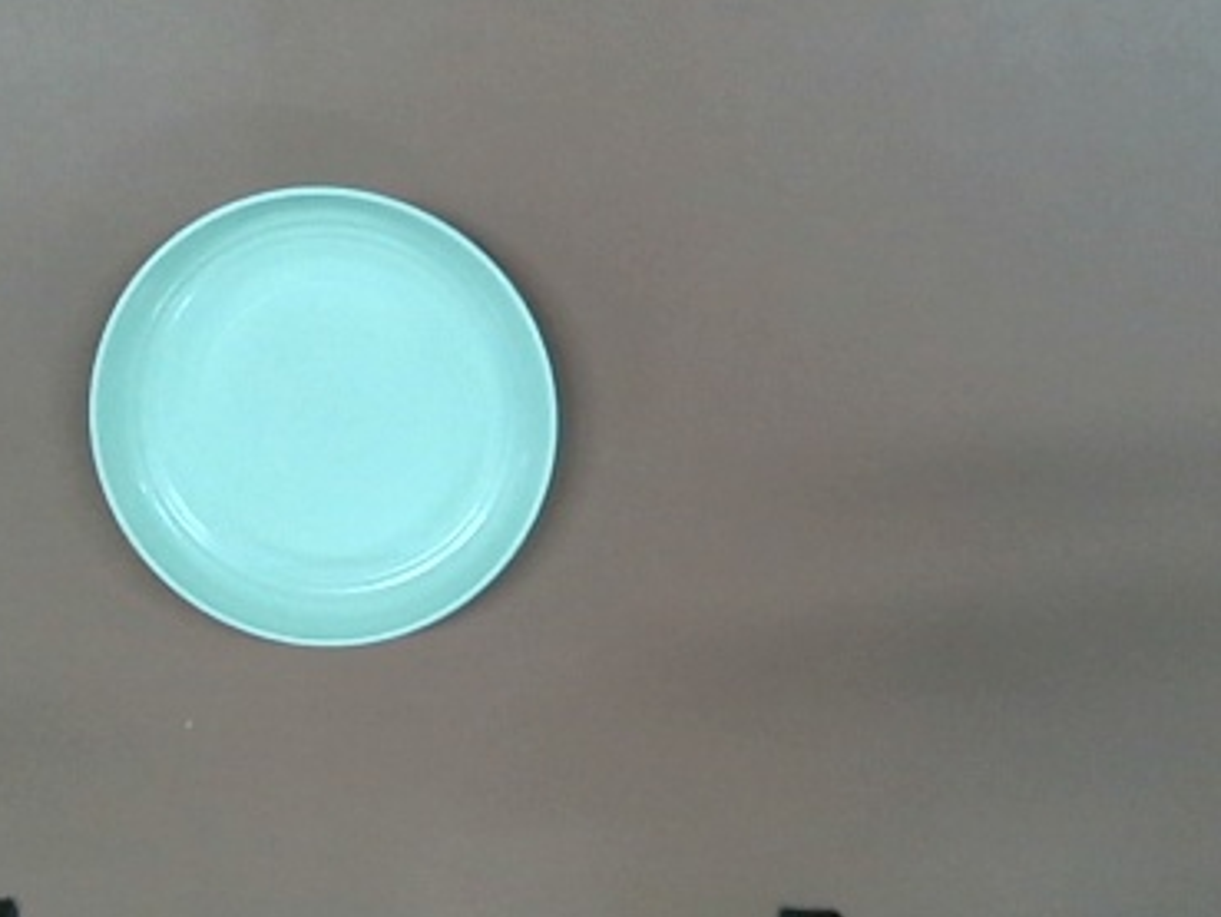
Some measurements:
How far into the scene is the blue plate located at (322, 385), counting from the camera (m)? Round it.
around 0.56m
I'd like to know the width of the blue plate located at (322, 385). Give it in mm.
around 197mm
